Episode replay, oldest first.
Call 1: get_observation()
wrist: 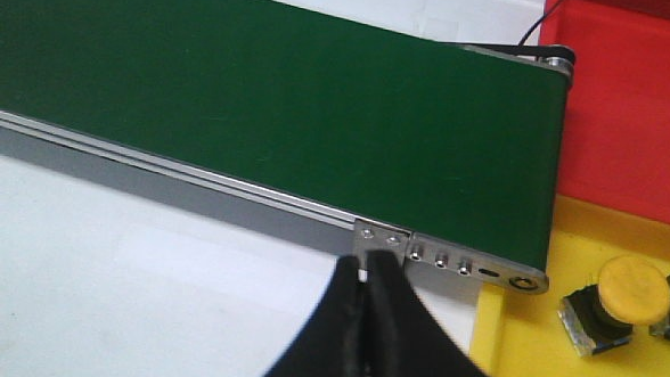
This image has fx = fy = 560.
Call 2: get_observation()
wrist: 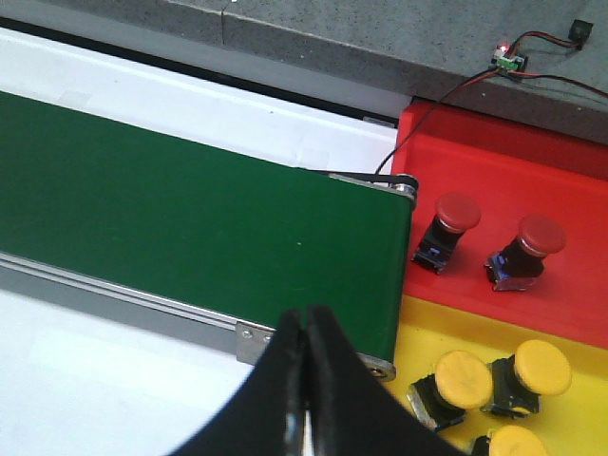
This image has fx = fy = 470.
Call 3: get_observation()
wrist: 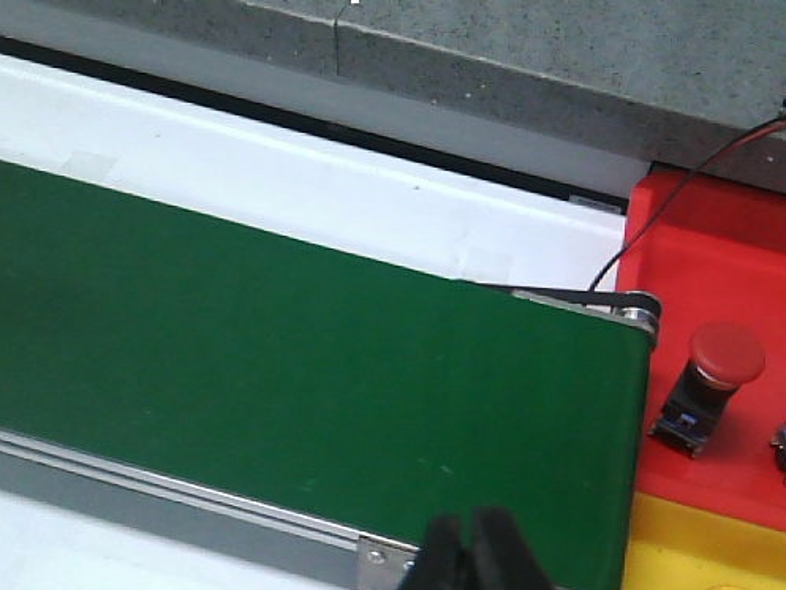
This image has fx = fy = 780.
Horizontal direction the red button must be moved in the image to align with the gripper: left.
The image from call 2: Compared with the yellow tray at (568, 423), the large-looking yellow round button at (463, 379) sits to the left in the photo.
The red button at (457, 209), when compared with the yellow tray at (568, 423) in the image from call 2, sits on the left.
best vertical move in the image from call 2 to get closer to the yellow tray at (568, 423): down
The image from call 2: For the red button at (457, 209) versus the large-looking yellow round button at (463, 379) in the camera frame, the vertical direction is up.
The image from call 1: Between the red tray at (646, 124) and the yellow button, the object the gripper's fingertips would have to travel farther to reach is the red tray.
